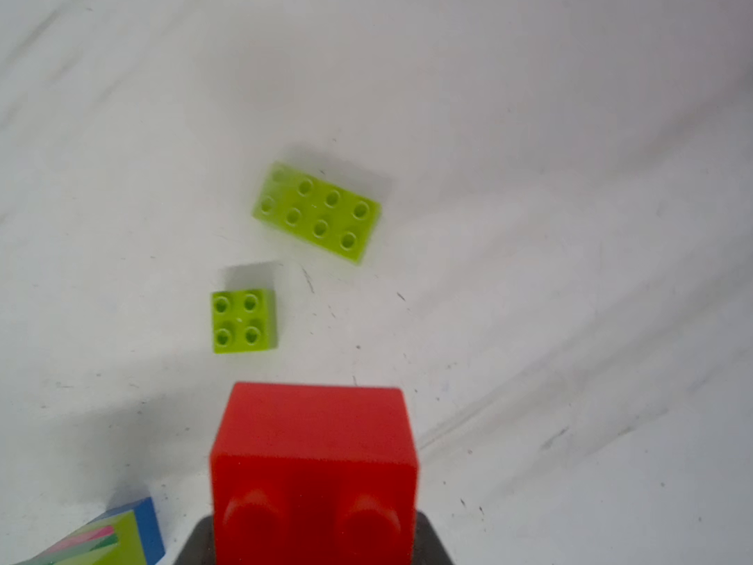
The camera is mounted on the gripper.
Comparing closeness to the camera, which of these claims is a mistake: the red lego brick at pixel (316, 467) is nearer or the lime rectangular brick at pixel (302, 206) is nearer?
The lime rectangular brick is nearer
If the camera focused exactly on the lime rectangular brick at pixel (302, 206), would the red lego brick at pixel (316, 467) be blurred because it lies in front of the focus or behind the focus?
In front of the focus
